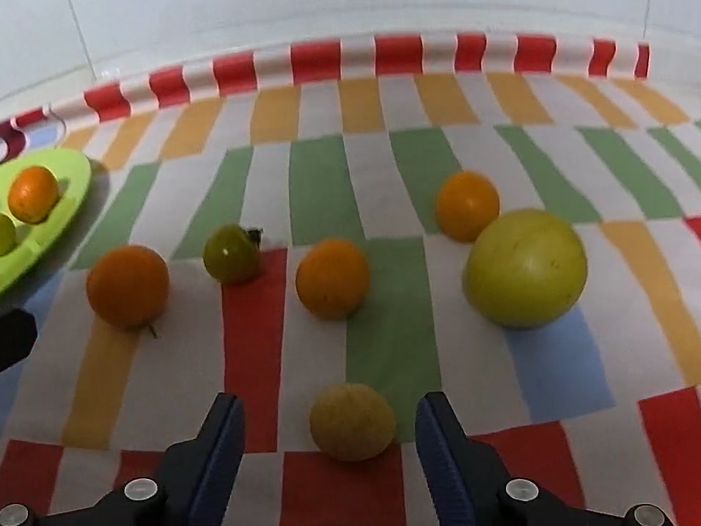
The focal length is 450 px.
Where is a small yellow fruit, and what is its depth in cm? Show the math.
Location: (351, 421)
Endpoints: (310, 432), (393, 412)
Apparent span = √((393 − 310)² + (432 − 412)²) = 85 px
Actual span ≈ 2.9 cm
Distance from the camera = focal length × actual span ÷ apparent span = 450 × 2.9 ÷ 85 = 15.4 cm
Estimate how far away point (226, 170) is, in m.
0.30
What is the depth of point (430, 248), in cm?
22.4
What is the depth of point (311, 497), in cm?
14.5
